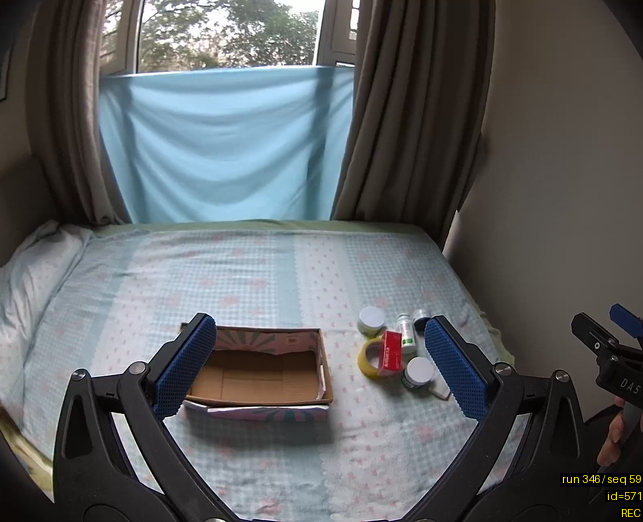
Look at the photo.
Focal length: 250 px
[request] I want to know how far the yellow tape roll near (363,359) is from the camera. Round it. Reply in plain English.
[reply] Depth: 22 in.
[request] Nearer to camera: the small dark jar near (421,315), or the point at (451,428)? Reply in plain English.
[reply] It's the point at (451,428).
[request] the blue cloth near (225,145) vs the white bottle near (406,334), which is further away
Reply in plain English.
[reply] The more distant is the blue cloth.
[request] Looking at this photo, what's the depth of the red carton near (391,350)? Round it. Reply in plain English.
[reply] 22 in or so.
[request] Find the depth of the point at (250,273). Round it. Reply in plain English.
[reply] Somewhere near 31 in.
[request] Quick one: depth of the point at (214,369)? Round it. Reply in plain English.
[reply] 20 in, roughly.
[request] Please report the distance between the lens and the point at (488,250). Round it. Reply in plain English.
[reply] It's about 40 in away.
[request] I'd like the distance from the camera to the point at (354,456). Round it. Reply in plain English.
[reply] Its depth is about 15 in.
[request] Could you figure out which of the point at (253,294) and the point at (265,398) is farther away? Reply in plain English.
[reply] Farther: the point at (253,294)
